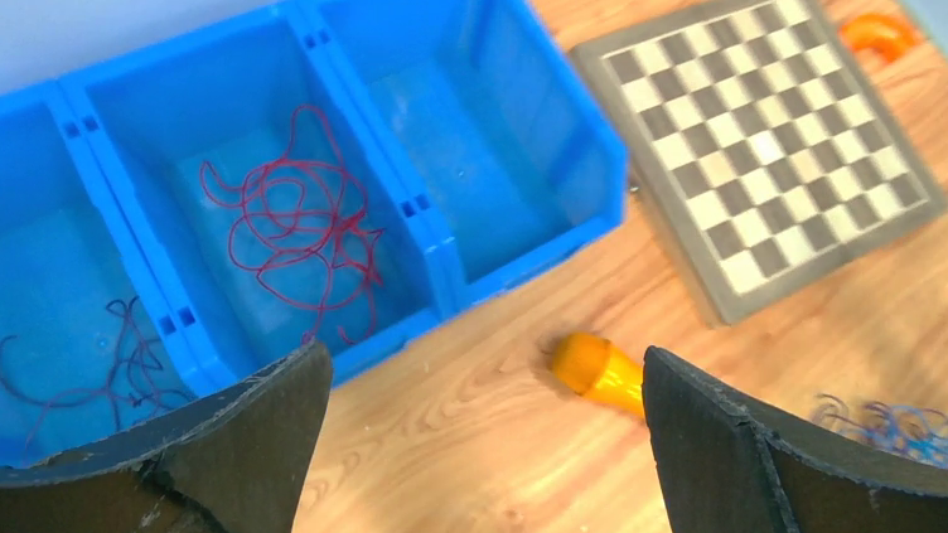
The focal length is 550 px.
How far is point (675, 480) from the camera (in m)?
0.122
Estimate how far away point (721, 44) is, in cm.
53.1
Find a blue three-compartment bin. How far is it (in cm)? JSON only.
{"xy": [484, 155], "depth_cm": 48.2}
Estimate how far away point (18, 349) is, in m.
0.383
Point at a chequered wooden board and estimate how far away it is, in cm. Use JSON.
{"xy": [784, 177], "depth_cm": 50.4}
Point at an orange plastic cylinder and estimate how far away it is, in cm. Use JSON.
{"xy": [599, 372], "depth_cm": 40.4}
